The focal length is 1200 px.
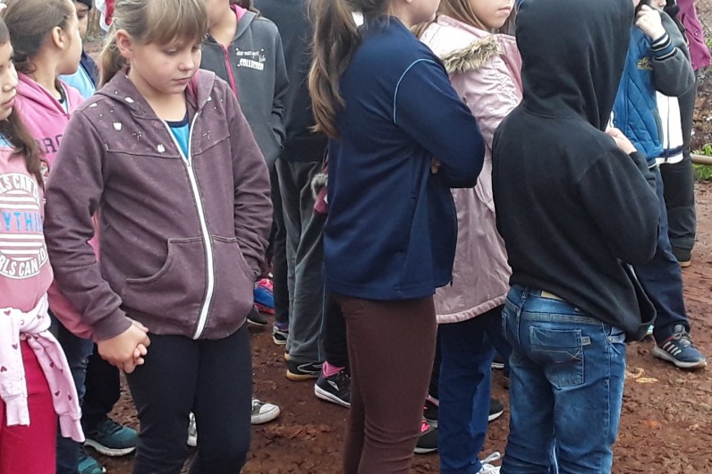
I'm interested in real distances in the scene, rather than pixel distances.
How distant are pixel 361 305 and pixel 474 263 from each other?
0.66 meters

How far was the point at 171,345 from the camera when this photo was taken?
10.4 feet

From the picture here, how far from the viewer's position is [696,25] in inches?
233

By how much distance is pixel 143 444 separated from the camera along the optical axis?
3.27 meters

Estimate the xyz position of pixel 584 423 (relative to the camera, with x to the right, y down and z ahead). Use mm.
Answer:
(584, 476, 3025)

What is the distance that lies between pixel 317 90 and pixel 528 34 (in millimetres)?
598

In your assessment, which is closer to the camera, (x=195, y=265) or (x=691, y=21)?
(x=195, y=265)

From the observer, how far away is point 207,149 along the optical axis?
128 inches

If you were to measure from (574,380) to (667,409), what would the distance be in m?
1.87

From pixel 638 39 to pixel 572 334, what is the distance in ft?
6.59

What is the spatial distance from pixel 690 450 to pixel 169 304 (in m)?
2.20

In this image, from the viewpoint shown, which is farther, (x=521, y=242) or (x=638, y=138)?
(x=638, y=138)

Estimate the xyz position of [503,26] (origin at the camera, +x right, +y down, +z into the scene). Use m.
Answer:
(0.45, -0.64, 3.62)

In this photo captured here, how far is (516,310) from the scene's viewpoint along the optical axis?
120 inches

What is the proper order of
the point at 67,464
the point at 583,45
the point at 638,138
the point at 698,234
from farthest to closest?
the point at 698,234 → the point at 638,138 → the point at 67,464 → the point at 583,45

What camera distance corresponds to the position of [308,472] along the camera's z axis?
4.27m

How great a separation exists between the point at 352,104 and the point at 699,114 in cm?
815

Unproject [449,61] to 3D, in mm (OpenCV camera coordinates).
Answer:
(266, -496, 3371)

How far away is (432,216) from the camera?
3.14m

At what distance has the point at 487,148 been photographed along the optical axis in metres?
3.27

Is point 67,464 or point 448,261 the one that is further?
point 67,464

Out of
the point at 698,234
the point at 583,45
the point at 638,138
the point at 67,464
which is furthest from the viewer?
the point at 698,234

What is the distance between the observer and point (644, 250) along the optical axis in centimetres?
291
